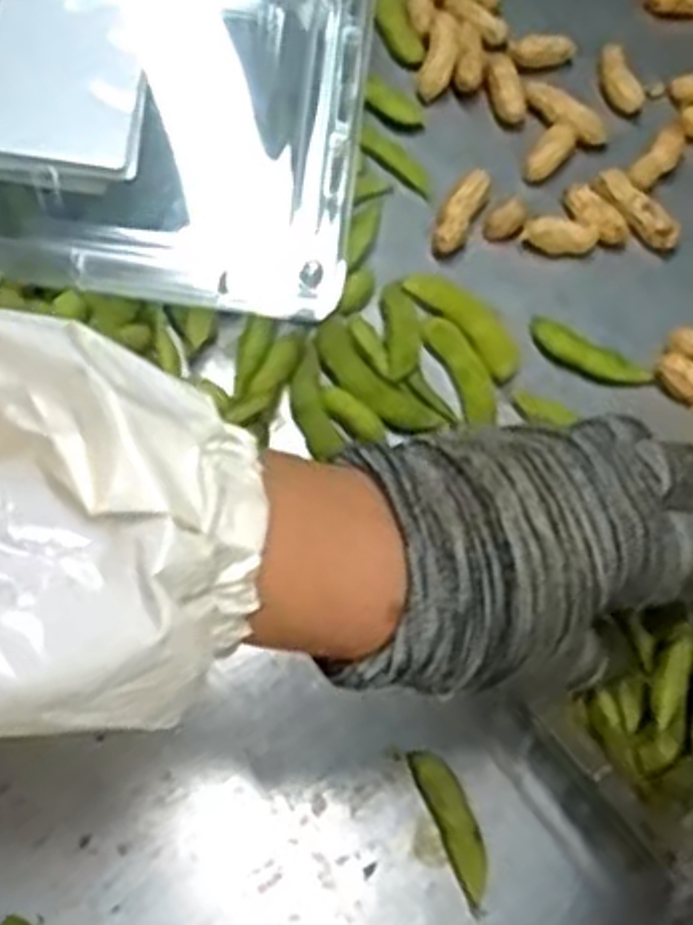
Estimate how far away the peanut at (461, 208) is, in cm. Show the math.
Edge pixels: (484, 171), (436, 258)
Real size: about 4.1 cm
Apparent size = sqrt((484 - 436)^2 + (258 - 171)^2) = 99 px
Focal length: about 1200 px
Distance from the camera = focal length * real size / apparent size = 1200 * 4.1 / 99 = 49.7 cm
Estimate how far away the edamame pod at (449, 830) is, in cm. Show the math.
Edge pixels: (411, 752), (480, 913)
Real size: about 5.8 cm
Apparent size = sqrt((480 - 411)^2 + (913 - 752)^2) = 175 px
Distance from the camera = focal length * real size / apparent size = 1200 * 5.8 / 175 = 39.8 cm
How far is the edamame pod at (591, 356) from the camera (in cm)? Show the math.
Edge pixels: (530, 323), (651, 384)
Real size: about 5.3 cm
Apparent size = sqrt((651 - 530)^2 + (384 - 323)^2) = 136 px
Distance from the camera = focal length * real size / apparent size = 1200 * 5.3 / 136 = 46.8 cm
